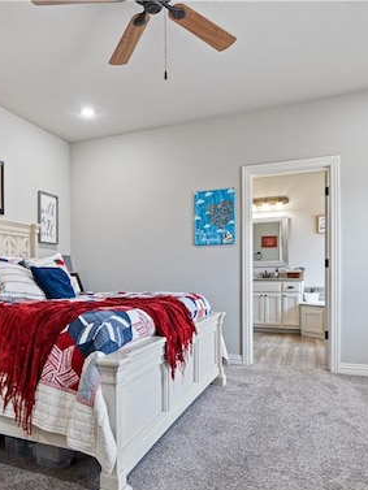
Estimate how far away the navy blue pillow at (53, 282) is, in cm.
295.5
